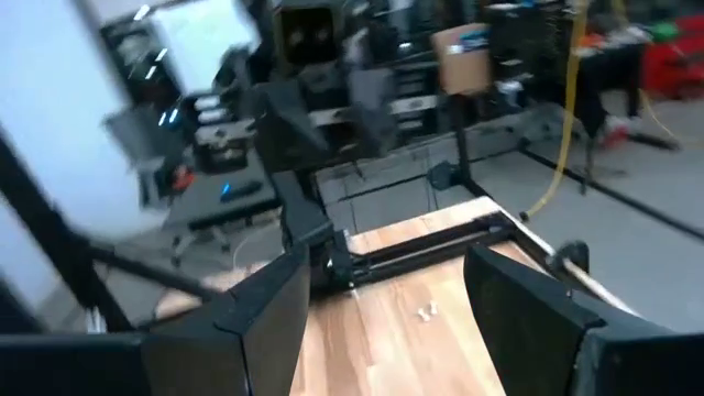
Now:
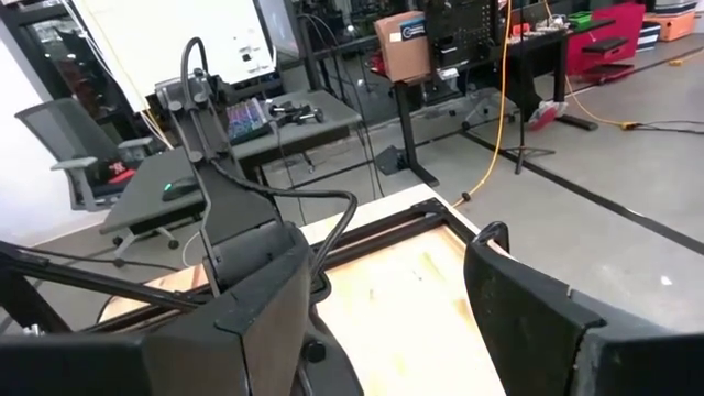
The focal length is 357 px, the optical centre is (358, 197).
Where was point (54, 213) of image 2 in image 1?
[125, 212]
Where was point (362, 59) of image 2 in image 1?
[416, 75]
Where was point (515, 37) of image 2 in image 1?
[582, 50]
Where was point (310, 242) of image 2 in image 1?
[362, 251]
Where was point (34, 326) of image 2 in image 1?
[99, 311]
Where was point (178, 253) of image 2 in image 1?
[230, 256]
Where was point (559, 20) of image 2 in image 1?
[635, 30]
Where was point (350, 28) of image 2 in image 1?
[404, 44]
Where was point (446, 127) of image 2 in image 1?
[502, 143]
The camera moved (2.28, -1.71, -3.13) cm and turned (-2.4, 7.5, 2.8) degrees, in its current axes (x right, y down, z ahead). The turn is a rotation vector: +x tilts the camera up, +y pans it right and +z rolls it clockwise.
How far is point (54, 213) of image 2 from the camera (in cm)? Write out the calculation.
Match in image 1: (125, 212)
Lens distortion: small
Corrected for the turn = (125, 212) rotated by (2.4, -7.5, -2.8) degrees = (53, 212)
Shift in x = 53 - 54 = -1 px, too small to triangulate
Estimated depth ~ 290.4 cm
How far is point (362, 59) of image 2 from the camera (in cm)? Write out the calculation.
Match in image 1: (416, 75)
Lens distortion: small
Corrected for the turn = (416, 75) rotated by (2.4, -7.5, -2.8) degrees = (363, 58)
Shift in x = 363 - 362 = 1 px, too small to triangulate
Estimated depth ~ 355.1 cm
